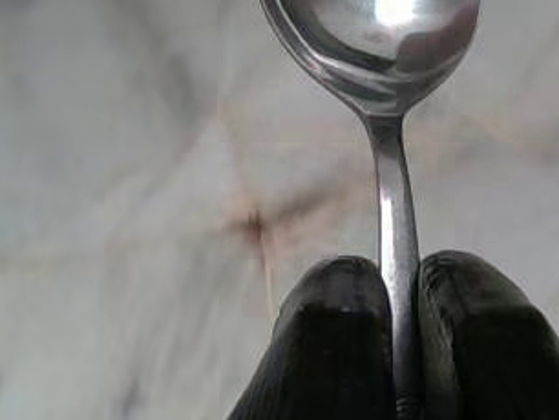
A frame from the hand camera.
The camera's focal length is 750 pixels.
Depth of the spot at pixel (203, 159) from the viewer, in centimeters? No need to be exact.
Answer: 85 cm
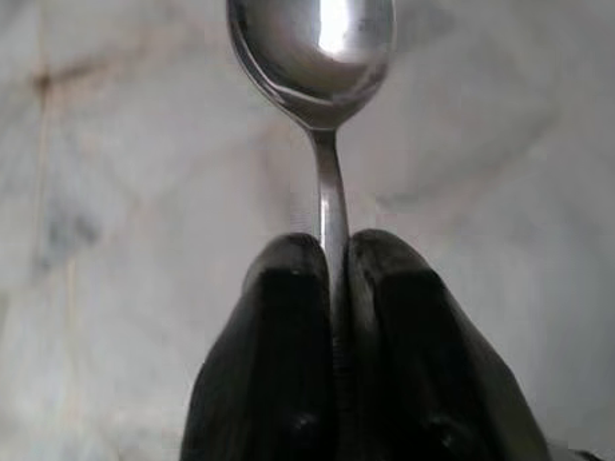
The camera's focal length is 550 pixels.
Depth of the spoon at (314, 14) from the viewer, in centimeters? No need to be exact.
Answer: 12 cm
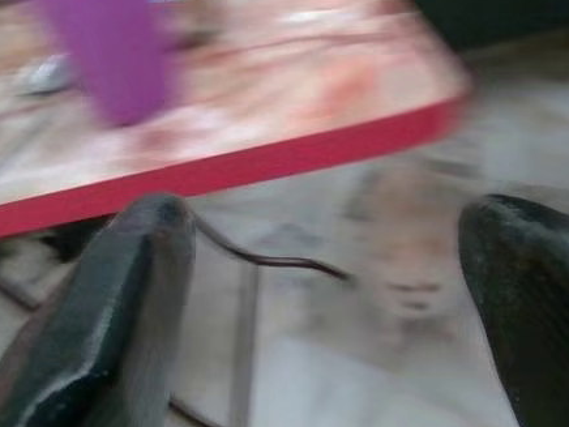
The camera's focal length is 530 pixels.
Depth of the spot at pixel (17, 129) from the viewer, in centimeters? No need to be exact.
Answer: 33 cm
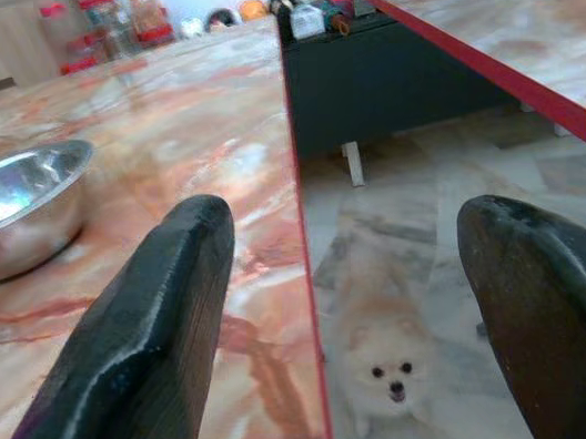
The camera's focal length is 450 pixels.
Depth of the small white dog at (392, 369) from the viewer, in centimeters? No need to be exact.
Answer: 102 cm
